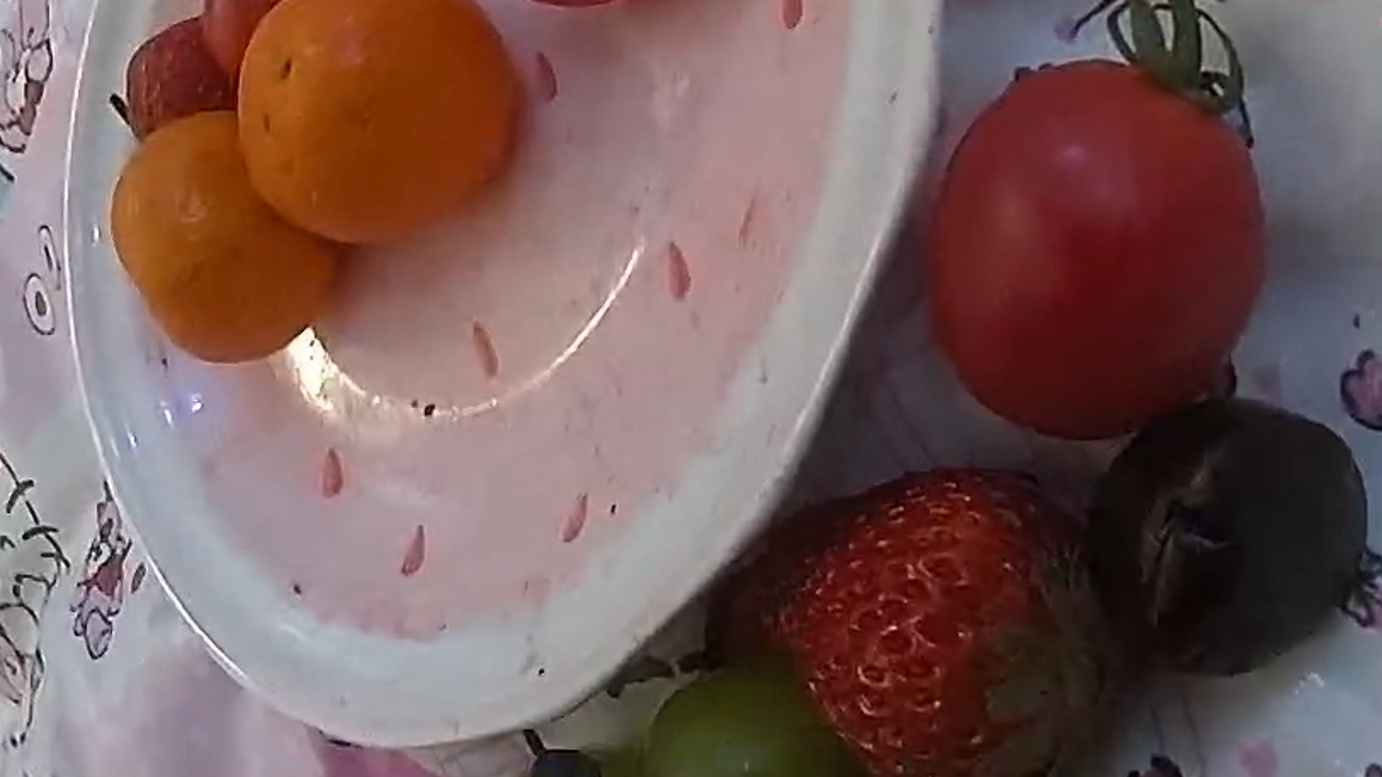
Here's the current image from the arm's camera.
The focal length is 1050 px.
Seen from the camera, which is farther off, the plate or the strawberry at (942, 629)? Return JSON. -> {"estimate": "plate"}
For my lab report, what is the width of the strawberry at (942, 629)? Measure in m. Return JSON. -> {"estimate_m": 0.029}
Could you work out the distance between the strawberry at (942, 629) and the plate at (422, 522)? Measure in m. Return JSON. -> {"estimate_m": 0.101}
